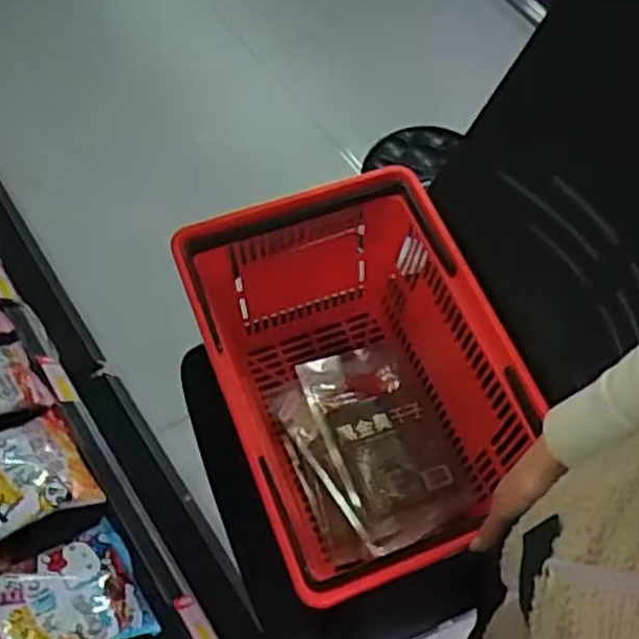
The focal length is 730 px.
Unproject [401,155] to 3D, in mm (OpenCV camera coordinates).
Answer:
(177, -348, 1578)

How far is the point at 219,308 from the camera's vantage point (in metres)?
1.033

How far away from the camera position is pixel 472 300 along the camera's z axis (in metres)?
0.858

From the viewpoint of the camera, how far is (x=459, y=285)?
0.869m

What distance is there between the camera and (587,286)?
873 millimetres

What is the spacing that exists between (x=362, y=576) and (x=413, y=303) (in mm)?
412

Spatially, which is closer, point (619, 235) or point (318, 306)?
point (619, 235)

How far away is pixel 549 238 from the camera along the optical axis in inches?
34.20

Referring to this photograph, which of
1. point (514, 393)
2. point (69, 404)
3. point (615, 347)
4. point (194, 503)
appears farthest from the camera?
point (194, 503)

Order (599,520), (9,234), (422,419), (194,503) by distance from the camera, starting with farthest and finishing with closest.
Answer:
(9,234), (194,503), (422,419), (599,520)

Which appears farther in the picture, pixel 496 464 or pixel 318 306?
pixel 318 306

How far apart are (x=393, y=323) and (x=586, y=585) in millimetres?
737

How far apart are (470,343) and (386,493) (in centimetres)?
22.6

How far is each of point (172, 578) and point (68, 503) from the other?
0.173m

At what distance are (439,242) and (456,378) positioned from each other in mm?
180

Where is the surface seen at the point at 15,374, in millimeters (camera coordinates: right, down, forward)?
(-440, 81, 1071)

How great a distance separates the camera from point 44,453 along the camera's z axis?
99.5cm

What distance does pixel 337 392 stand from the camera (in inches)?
39.20

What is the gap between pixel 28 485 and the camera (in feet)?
3.136

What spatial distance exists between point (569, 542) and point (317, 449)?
62.2 centimetres

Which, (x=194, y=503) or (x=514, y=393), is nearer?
(x=514, y=393)

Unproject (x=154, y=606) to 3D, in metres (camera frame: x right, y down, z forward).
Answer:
(-0.216, 0.375, 0.938)

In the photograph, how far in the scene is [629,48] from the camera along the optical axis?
87.3cm
